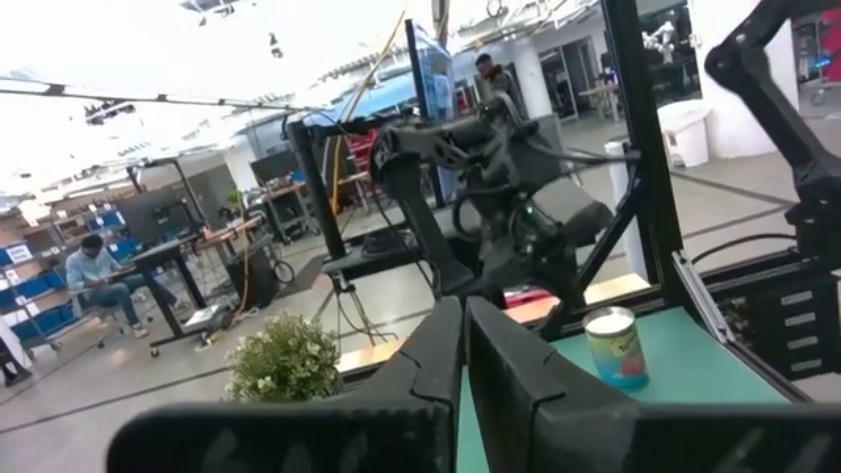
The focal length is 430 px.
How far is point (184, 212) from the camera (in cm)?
427.9
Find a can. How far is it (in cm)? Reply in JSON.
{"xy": [609, 322], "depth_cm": 58.4}
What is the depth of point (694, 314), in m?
0.679
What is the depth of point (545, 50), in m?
4.789
